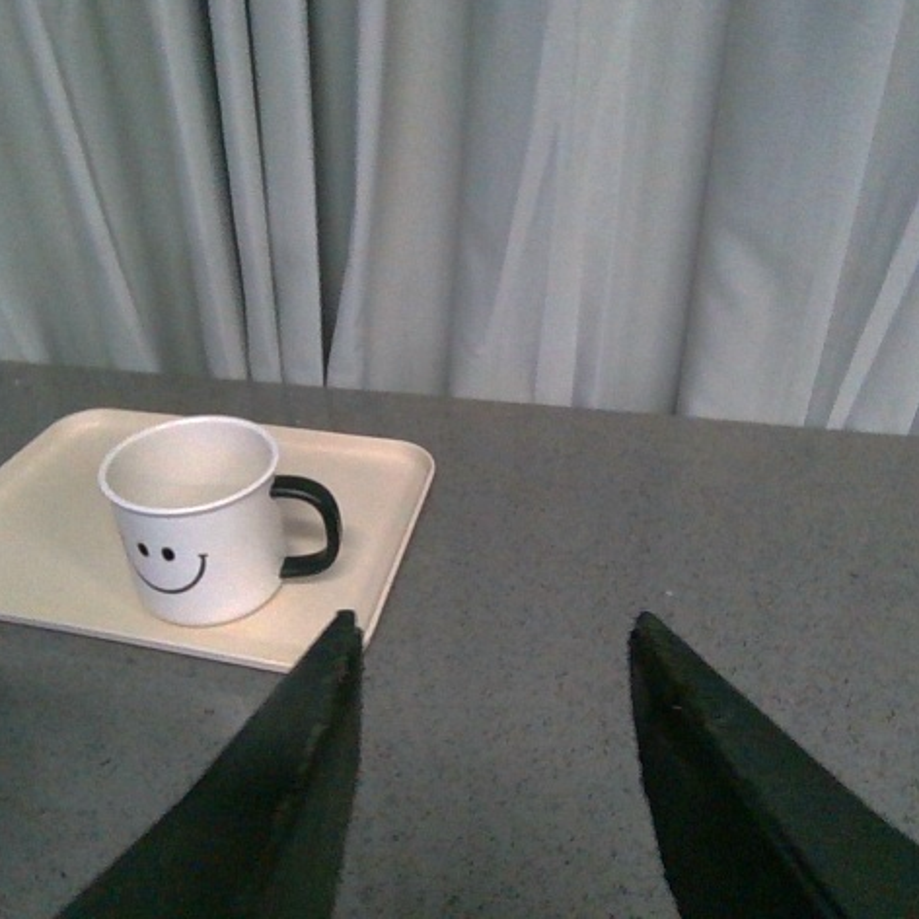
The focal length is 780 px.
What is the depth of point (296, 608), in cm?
44.3
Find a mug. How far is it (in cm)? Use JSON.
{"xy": [191, 485], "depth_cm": 46.2}
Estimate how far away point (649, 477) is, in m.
0.56
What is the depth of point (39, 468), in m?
0.57
